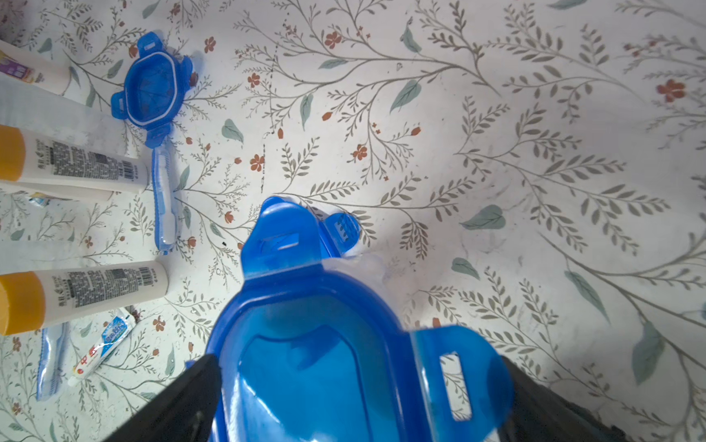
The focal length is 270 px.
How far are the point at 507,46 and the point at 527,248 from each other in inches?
5.93

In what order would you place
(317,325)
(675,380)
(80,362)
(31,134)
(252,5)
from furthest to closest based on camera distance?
(80,362) > (252,5) > (31,134) > (675,380) > (317,325)

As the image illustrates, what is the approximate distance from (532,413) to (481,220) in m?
0.16

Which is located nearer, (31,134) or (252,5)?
(31,134)

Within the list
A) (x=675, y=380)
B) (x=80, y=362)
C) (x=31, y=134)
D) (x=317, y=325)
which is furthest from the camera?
(x=80, y=362)

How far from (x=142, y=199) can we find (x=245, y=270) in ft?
0.98

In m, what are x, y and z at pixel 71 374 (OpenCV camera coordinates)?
(-0.351, 0.179, 0.345)

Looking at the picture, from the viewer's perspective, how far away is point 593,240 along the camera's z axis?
19.5 cm

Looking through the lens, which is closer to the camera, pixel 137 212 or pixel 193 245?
pixel 193 245

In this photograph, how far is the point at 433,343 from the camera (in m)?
0.09

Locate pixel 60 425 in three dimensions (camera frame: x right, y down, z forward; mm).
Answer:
(-365, 237, 346)

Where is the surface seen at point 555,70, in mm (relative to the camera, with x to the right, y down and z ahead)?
(155, -107, 206)

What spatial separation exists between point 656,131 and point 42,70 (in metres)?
0.63

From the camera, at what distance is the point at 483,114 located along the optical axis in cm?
22.0

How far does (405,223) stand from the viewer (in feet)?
0.77

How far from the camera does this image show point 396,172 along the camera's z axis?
0.781 feet

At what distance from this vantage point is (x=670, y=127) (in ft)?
0.61

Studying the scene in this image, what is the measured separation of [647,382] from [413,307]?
0.516ft

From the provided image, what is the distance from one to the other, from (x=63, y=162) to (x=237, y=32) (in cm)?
20.0

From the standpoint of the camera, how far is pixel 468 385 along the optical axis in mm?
83

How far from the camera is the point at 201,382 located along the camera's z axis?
8.5cm

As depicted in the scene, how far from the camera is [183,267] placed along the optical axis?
300 mm

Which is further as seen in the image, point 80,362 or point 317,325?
point 80,362
